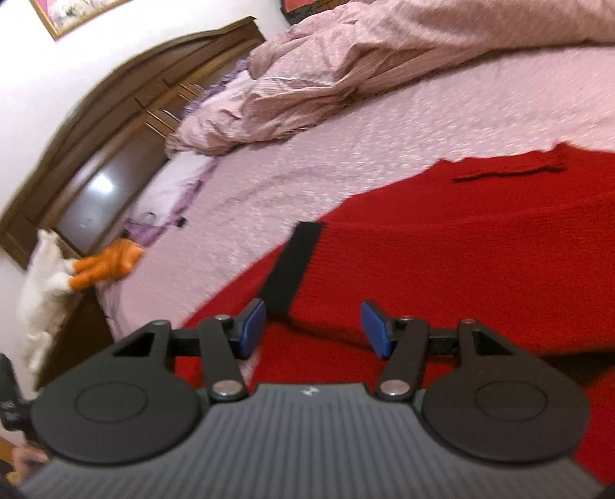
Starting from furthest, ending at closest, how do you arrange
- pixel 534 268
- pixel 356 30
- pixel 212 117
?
pixel 212 117 > pixel 356 30 > pixel 534 268

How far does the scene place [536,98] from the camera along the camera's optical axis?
272mm

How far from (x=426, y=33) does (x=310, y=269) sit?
48.6 centimetres

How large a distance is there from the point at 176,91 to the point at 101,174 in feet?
1.954

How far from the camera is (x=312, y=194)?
0.413 metres

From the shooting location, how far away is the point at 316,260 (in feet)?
0.884

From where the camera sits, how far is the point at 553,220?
0.528 ft

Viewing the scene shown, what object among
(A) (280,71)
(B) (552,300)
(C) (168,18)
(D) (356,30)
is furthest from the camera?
(C) (168,18)

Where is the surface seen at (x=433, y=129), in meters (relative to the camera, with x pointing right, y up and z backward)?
(0.173, 0.150, -0.360)

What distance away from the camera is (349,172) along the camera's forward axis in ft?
1.314

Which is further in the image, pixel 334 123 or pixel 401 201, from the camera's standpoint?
pixel 334 123

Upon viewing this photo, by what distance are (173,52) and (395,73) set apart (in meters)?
1.428

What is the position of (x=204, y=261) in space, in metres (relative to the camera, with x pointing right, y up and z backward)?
(-0.183, -0.044, -0.463)

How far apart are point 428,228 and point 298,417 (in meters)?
0.215

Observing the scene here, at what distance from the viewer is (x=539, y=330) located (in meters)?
0.122

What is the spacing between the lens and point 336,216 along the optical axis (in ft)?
1.021

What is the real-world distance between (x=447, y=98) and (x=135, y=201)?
1172 millimetres

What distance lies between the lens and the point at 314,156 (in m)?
0.510

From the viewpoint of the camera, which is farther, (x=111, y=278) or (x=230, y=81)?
(x=230, y=81)

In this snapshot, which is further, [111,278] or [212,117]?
[212,117]

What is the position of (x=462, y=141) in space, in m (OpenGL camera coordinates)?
(0.189, 0.117, -0.309)

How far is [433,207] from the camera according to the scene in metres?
0.256

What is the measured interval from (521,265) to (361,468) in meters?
0.186
